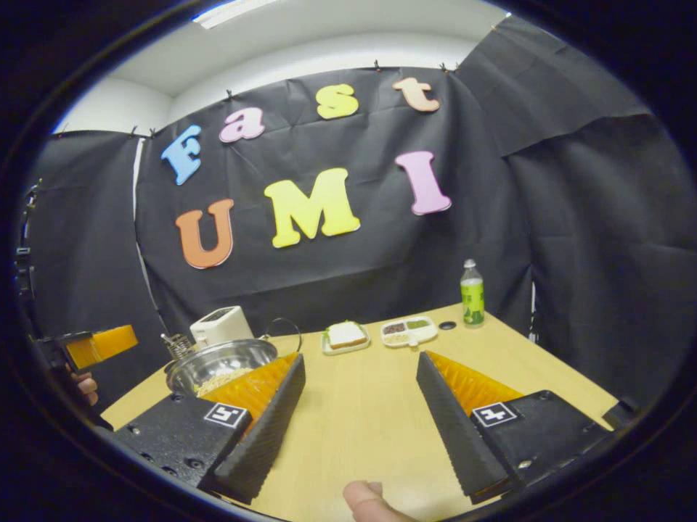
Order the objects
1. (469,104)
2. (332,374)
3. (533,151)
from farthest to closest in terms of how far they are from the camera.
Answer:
(469,104)
(533,151)
(332,374)

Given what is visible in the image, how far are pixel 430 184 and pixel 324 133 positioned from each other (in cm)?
53.1

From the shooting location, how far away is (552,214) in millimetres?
606

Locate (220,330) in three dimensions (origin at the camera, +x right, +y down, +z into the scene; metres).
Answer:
(-0.395, 0.239, 0.608)

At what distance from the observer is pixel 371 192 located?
2.986ft

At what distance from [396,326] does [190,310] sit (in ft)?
2.977

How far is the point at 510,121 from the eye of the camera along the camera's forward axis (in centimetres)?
63.2

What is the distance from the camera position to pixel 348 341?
2.038 feet

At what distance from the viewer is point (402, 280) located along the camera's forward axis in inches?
36.33

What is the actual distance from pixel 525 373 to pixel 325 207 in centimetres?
90.9

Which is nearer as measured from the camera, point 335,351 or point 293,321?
point 335,351

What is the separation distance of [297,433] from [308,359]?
31.1 cm

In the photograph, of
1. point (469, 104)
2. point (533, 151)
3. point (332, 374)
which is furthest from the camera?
point (469, 104)

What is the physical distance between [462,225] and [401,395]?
78.4cm

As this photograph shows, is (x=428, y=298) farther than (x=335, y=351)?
Yes

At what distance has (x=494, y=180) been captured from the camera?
32.64 inches

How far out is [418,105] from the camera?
84.2cm

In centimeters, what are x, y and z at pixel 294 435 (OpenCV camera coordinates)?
(-10.2, 35.2, 29.7)

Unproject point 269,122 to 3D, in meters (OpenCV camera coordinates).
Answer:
(-0.386, -0.758, 0.889)

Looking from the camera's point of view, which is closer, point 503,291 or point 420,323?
point 420,323

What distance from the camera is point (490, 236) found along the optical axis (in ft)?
2.819

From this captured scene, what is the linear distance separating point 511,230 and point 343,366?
2.960ft

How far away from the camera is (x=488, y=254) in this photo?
866 mm
